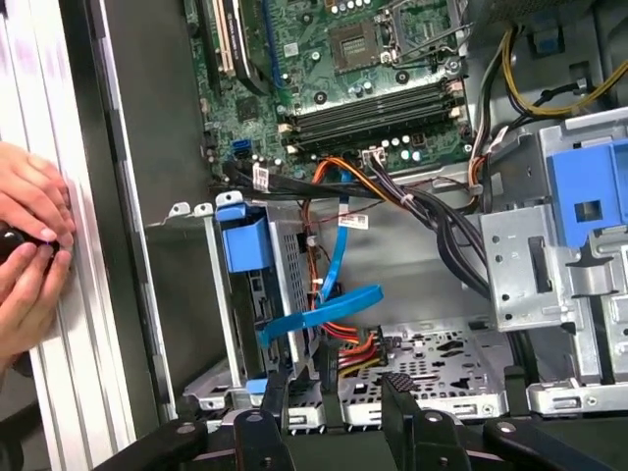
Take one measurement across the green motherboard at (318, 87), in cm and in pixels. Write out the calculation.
Actual span ~ 24.6 cm
Opposite edges: (199, 90), (462, 85)
Span in pixels = sqrt((462 - 199)**2 + (90 - 85)**2) = 263 px
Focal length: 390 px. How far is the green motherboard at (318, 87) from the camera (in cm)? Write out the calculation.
Distance from the camera = focal length * actual span / span in pixels = 390 * 24.6 / 263 = 36.5 cm
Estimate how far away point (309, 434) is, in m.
0.214
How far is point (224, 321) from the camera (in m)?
0.241
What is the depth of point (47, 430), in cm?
47.4
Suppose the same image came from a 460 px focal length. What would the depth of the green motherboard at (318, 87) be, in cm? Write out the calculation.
Distance from the camera = focal length * actual span / span in pixels = 460 * 24.6 / 263 = 43.0 cm
